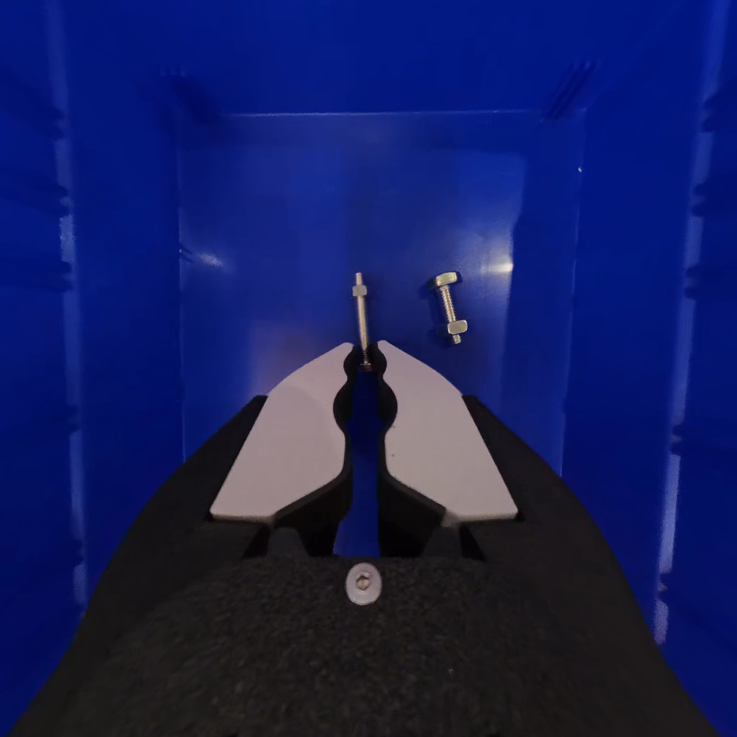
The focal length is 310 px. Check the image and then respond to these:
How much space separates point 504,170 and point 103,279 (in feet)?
0.551

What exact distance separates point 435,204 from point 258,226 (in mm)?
83

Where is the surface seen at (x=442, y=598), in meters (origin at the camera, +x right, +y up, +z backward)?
(0.011, -0.035, -0.047)

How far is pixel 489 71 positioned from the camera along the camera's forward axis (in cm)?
11.9

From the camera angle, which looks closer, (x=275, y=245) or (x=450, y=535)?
(x=450, y=535)

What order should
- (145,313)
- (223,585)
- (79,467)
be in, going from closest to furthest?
(223,585) → (79,467) → (145,313)

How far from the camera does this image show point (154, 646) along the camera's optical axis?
0.139 feet

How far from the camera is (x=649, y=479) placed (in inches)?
3.99

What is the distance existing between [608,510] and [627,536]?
0.010 meters

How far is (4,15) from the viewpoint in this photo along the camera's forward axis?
8.3 cm

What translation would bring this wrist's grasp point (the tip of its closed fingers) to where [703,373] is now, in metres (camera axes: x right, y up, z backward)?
(0.094, -0.011, 0.057)

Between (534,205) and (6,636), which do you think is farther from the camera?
(534,205)

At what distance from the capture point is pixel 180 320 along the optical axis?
0.488 feet

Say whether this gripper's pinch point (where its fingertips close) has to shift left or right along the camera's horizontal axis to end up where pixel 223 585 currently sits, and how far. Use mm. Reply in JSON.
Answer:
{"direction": "left", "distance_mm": 22}

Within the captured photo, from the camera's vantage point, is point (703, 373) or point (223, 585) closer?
point (223, 585)

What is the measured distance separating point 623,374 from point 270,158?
0.567 feet

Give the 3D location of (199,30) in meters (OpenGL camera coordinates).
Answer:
(-0.059, 0.118, -0.108)

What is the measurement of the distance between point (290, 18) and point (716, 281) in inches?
6.07

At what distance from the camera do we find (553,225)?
138 mm

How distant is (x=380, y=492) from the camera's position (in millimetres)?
74

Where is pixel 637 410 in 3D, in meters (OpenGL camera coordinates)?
(0.092, -0.014, -0.106)

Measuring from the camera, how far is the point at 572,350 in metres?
0.139

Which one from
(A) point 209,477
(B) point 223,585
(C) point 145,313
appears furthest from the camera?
(C) point 145,313

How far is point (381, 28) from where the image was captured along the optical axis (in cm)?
10.6

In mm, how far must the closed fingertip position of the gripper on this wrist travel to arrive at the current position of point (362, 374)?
13

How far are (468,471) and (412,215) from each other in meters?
0.118

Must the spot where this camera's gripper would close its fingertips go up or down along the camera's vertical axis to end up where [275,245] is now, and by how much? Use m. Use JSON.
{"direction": "up", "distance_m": 0.048}
